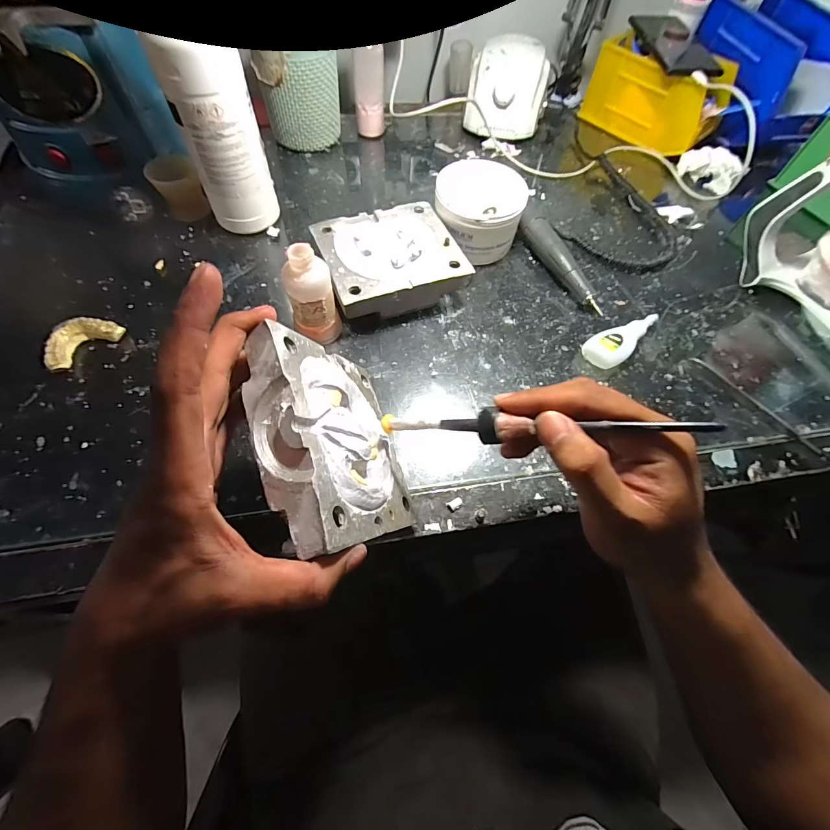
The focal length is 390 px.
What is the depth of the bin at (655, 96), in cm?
53.9
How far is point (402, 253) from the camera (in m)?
0.36
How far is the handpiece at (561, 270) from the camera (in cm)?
41.2
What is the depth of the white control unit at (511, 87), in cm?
52.9
